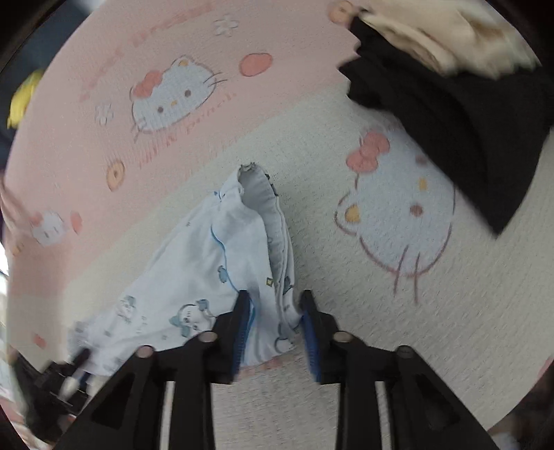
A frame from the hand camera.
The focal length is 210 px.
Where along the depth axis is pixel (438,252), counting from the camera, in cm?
About 11.1 centimeters from the camera.
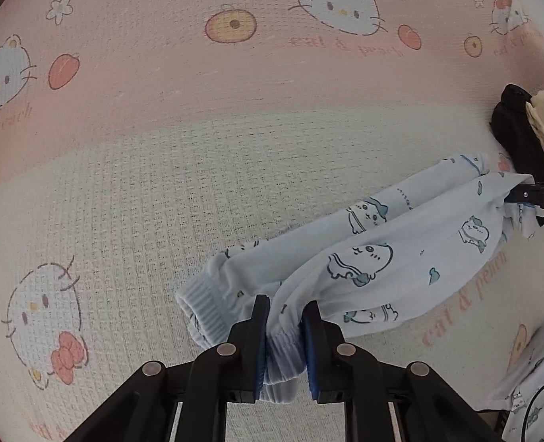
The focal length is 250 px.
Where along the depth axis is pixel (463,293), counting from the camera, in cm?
About 16.9 centimeters from the camera.
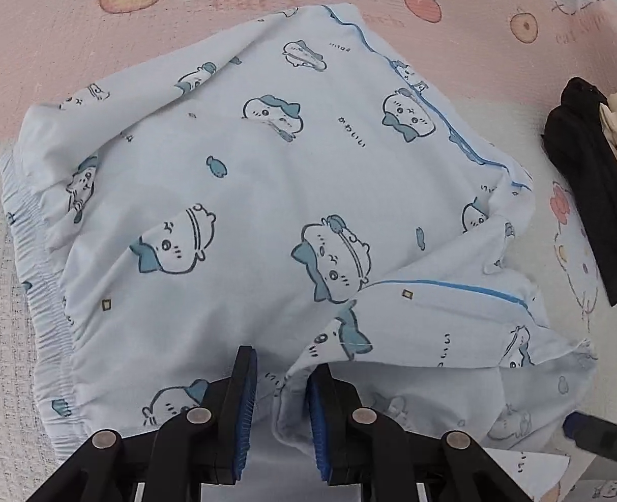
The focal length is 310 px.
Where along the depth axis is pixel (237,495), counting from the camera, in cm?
About 9.8 centimeters from the camera.
